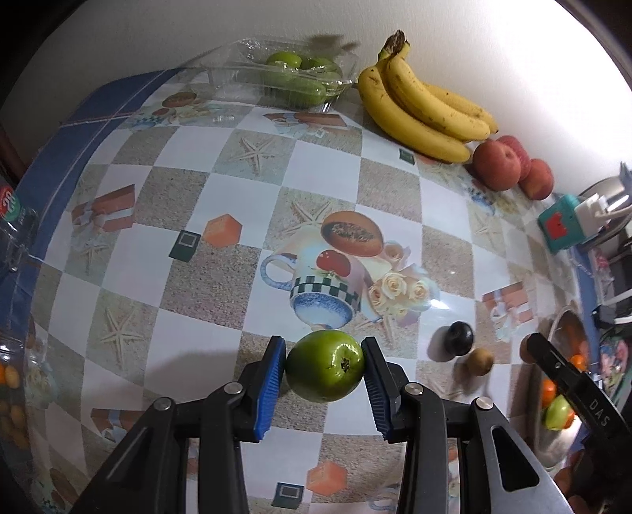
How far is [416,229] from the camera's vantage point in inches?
8.24

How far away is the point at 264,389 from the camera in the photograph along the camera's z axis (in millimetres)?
74

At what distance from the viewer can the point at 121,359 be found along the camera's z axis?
12.9cm

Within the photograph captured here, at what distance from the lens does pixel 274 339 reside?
0.11 meters

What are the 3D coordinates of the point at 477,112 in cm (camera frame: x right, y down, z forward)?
(22.0, -23.1, 22.5)

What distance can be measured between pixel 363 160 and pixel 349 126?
0.06m

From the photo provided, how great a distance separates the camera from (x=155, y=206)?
0.554ft

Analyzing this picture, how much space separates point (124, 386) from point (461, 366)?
27.6cm

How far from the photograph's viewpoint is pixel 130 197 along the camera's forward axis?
0.543 ft

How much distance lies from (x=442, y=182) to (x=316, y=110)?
17.4cm

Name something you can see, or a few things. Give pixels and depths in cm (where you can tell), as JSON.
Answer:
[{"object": "green fruit", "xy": [324, 366], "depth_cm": 9.3}, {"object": "counter", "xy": [221, 190], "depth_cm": 18.4}, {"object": "clear tray", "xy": [277, 79]}]

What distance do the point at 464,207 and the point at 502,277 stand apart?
0.09 m

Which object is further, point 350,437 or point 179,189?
point 179,189

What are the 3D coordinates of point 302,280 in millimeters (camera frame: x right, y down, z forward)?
(-12, 1, 175)

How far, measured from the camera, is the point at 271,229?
0.18 metres

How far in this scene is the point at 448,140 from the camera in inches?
8.99

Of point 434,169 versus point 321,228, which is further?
point 434,169

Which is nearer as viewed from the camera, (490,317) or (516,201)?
(490,317)
